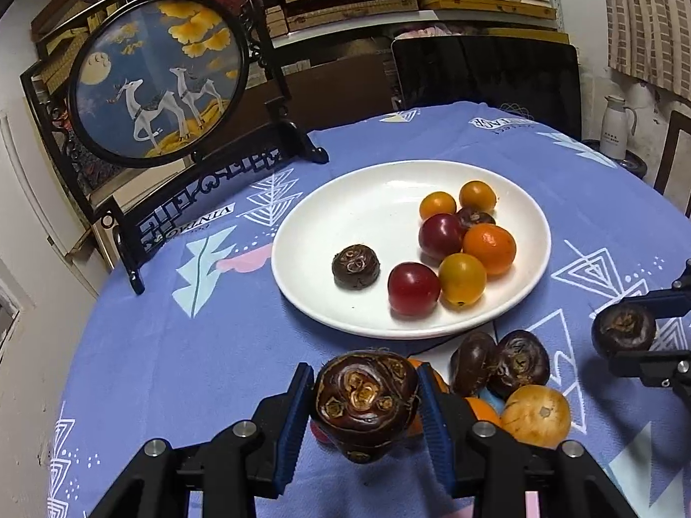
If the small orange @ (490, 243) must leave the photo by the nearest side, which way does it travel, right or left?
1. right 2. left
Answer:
1
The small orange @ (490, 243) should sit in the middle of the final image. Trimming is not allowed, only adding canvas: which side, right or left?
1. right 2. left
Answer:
1
